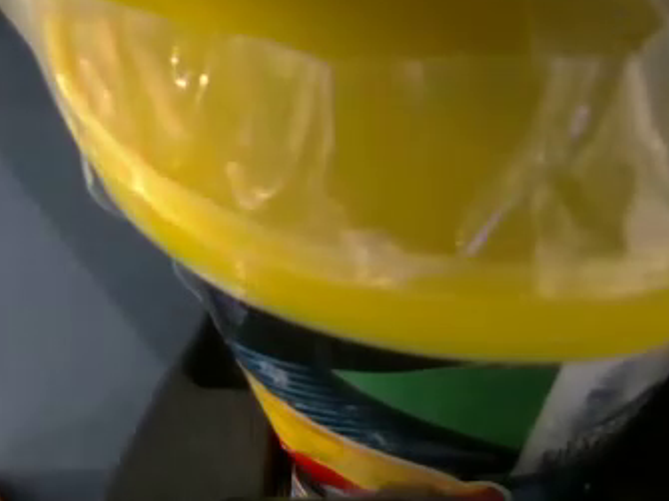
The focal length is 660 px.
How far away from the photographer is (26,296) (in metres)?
0.33

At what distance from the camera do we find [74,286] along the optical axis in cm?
32.8

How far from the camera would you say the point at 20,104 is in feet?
1.32

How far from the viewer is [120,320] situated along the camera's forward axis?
0.32m

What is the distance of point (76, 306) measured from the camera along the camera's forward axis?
322 millimetres

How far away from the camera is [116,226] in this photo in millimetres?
348

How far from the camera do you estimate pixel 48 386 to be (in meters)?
0.30

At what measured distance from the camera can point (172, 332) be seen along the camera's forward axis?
31.1cm

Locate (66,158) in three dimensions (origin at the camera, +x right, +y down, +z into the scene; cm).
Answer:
(-15.1, -5.3, 37.6)

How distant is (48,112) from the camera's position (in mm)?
397

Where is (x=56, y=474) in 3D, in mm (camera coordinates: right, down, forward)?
(-113, 91, 276)
